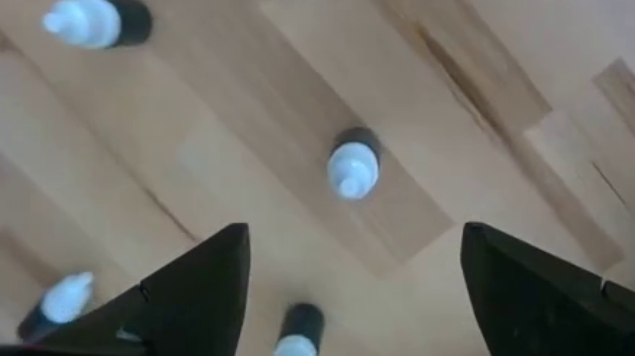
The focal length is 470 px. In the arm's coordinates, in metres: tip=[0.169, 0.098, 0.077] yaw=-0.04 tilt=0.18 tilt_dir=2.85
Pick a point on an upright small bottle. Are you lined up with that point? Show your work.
Upright small bottle: pixel (353, 167)
Where the gripper would land: (380, 173)
Offset right in the picture ≈ -0.008 m
Offset up in the picture ≈ 0.004 m
Picture right, in the arm's axes = (cos(yaw), sin(yaw)) = (cos(-0.04), sin(-0.04)) = (0.999, -0.040)
Picture up, in the arm's axes = (-sin(yaw), cos(yaw)) = (0.040, 0.999)
Move = offset right × picture right + offset up × picture up = -0.008 × (0.999, -0.040) + 0.004 × (0.040, 0.999) = (-0.008, 0.004) m
Target = tip + move = (0.169, 0.098) + (-0.008, 0.004) = (0.161, 0.102) m
Length of the move = √((-0.008)² + 0.004²) = 0.009 m
Lined up (within 0.02 m)? 0.009 < 0.02, so yes
